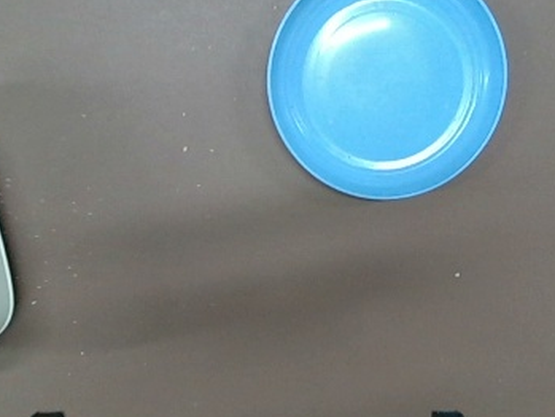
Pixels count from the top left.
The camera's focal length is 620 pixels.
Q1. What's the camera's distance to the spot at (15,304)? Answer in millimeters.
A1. Approx. 562 millimeters

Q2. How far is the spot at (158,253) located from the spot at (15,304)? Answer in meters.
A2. Approx. 0.139 meters

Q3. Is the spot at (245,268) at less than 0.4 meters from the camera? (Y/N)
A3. N

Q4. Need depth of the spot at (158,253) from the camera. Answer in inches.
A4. Approx. 21.8 inches

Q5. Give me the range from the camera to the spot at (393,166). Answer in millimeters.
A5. Approx. 529 millimeters

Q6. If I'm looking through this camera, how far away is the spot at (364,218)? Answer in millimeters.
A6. Approx. 548 millimeters

